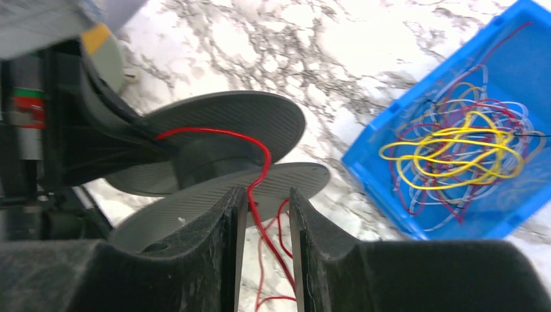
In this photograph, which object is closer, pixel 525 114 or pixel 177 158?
pixel 177 158

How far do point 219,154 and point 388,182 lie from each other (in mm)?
236

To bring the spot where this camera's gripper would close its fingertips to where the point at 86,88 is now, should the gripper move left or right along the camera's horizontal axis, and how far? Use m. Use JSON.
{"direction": "left", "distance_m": 0.089}

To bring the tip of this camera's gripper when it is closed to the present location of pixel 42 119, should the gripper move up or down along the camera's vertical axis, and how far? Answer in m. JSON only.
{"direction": "up", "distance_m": 0.036}

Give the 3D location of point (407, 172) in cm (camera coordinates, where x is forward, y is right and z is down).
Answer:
(35.9, 16.6, 1.9)

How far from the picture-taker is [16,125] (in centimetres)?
11.7

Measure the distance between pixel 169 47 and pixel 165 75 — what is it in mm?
53

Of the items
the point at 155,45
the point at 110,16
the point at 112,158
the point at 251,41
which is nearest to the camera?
the point at 112,158

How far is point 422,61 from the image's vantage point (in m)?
0.399

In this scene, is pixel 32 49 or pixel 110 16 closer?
pixel 32 49

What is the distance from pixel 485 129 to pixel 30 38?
403 millimetres

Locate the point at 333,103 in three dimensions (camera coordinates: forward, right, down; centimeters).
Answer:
(41.3, 8.3, -8.0)

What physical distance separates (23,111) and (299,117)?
19.8 centimetres

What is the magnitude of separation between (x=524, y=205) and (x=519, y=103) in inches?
7.01

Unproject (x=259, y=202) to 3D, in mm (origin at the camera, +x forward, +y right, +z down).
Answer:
(237, -15, 37)

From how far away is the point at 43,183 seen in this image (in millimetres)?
166

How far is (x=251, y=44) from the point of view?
465 mm

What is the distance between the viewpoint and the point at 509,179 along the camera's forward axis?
0.322 meters

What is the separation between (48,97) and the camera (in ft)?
0.387

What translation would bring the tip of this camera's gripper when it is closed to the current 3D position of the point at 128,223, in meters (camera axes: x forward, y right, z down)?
(0.028, -0.089, 0.023)

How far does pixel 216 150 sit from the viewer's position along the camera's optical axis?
24.2cm

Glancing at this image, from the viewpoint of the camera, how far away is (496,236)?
237 millimetres

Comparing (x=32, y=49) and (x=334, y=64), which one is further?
(x=334, y=64)

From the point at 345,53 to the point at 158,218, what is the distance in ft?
1.184

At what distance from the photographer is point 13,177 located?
0.473 ft

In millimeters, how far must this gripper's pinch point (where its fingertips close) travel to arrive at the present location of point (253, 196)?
68

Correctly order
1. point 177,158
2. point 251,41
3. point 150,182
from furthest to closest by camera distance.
point 251,41 > point 150,182 > point 177,158
